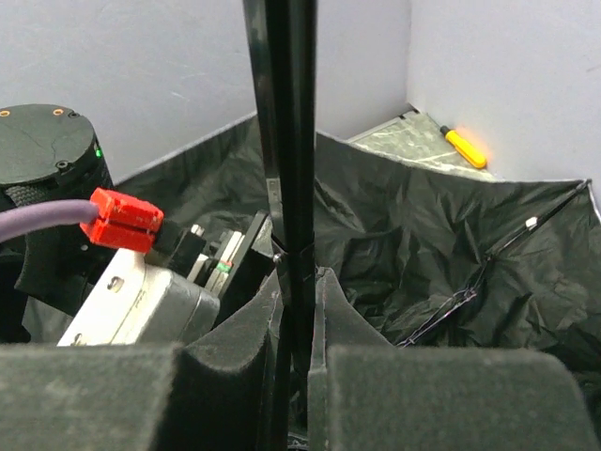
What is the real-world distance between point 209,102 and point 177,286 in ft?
1.645

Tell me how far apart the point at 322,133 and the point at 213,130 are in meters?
0.190

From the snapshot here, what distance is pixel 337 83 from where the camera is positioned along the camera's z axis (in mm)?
658

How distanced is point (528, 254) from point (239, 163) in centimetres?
41.3

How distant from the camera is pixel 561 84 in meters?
0.416

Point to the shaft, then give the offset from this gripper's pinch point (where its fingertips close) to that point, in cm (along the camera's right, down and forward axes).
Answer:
(286, 114), offset (-0.4, -3.5, -8.5)

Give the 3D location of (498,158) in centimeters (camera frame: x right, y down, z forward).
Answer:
(28.6, -9.7, 57.2)

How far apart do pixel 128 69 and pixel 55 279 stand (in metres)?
0.399

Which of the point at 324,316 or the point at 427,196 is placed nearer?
the point at 324,316

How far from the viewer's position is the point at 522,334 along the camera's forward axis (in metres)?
0.411

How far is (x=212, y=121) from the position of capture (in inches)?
24.36

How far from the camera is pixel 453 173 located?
60.7 cm

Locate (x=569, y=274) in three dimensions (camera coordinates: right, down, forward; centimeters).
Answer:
(28.9, 5.3, 42.0)

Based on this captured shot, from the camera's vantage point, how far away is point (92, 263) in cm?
21.0

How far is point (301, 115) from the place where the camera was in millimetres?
65

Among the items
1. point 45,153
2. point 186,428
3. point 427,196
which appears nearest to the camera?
point 186,428

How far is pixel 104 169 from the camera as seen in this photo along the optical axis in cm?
19.8
